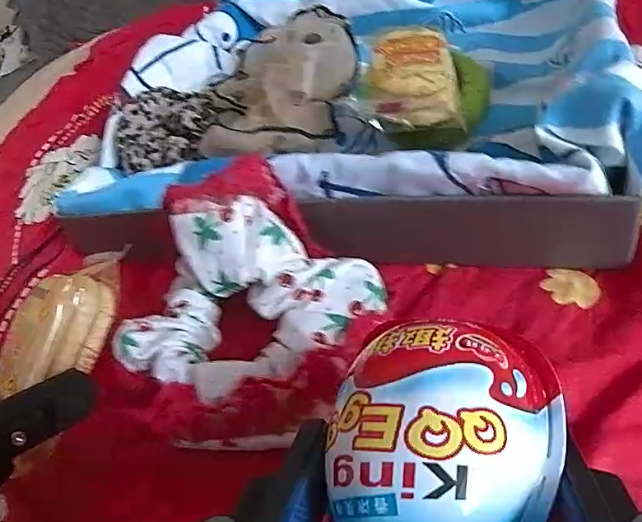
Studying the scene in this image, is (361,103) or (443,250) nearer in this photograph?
(443,250)

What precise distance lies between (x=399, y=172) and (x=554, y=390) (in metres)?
0.103

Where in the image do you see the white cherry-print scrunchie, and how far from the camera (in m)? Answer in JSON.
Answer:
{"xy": [252, 301], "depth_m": 0.188}

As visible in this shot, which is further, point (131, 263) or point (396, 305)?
point (131, 263)

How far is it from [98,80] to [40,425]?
0.416 metres

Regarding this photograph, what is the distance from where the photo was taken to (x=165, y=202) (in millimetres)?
193

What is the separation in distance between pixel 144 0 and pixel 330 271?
654 mm

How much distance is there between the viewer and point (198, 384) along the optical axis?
164mm

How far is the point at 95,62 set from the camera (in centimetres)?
50.4

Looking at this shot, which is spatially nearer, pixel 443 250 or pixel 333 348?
pixel 333 348

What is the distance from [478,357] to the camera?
0.090 m

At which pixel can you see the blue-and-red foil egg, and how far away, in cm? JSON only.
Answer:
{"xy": [445, 482], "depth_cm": 7.6}

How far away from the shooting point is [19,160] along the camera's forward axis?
39.3 cm

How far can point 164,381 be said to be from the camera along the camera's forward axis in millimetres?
167

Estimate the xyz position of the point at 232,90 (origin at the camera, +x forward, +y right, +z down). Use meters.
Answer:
(0.258, -0.050, -0.090)

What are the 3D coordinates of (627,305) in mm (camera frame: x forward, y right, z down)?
(156, 108, 15)

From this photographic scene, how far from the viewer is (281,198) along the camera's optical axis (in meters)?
0.192

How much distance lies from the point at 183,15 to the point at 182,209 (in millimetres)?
440

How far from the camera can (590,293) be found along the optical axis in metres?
0.167
